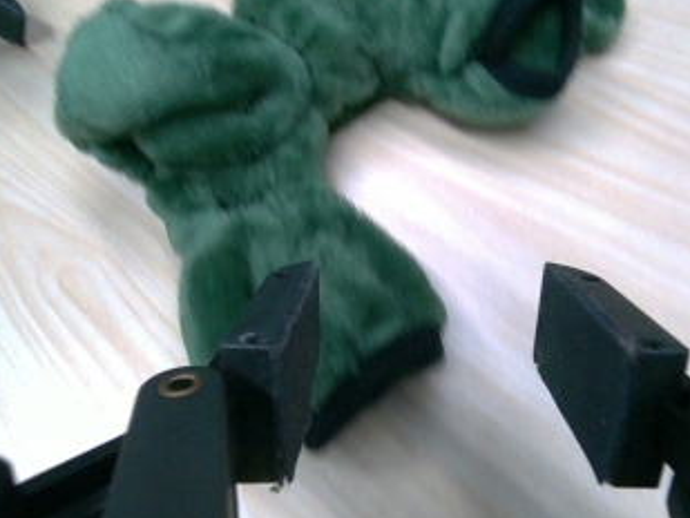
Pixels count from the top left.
(1) Report the point-to-point distance between pixel <30, 351> and pixel <476, 164>. Use inches.
Solution: 6.7 inches
(2) Depth of pixel <577, 313> from the viewer (inches)?
Solution: 3.2 inches
(3) Which one's further back, pixel <30, 351> or pixel <92, 188>?
Solution: pixel <92, 188>
